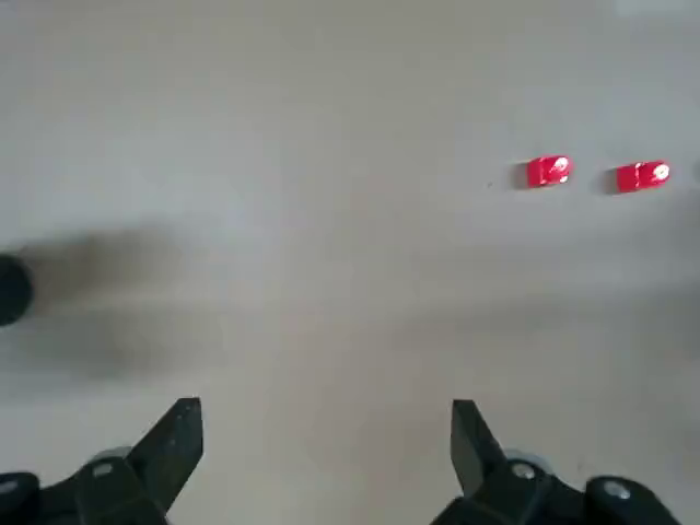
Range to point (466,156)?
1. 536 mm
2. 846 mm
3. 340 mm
1
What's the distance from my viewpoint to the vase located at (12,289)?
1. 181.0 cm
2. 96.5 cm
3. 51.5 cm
3
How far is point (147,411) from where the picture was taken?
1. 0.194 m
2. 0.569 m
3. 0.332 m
2
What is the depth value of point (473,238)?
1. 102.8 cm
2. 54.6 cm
2
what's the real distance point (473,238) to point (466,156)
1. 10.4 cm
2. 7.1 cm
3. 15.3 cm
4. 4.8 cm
1
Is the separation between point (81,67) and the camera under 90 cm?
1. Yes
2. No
1
